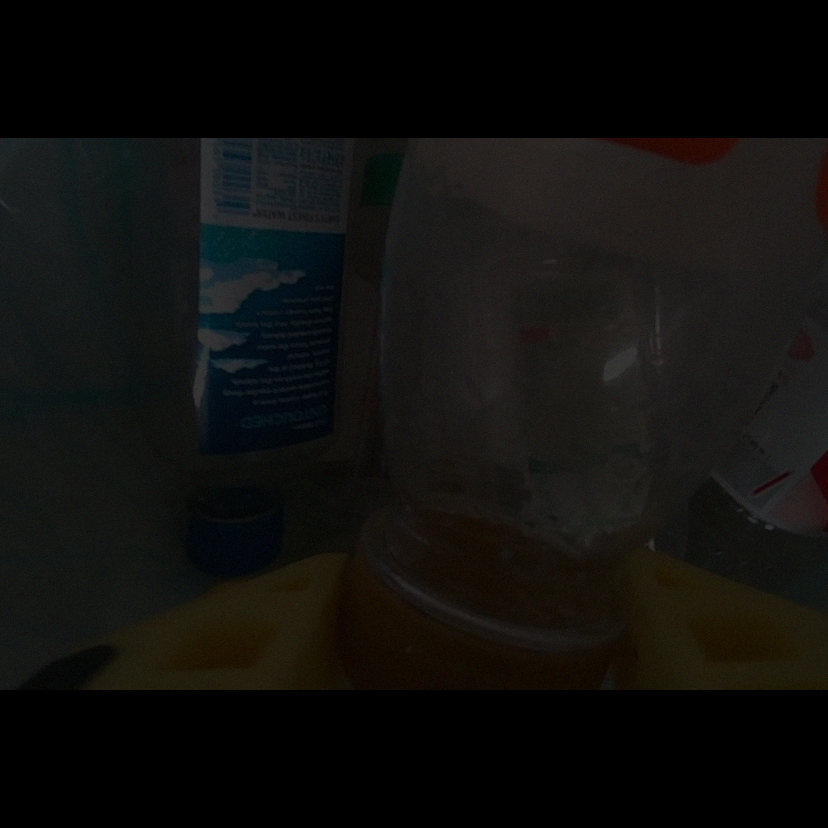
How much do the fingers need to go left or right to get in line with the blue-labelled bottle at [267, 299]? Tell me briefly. From here, 5.5 cm to the left.
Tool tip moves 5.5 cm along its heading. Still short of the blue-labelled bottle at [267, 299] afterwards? Yes
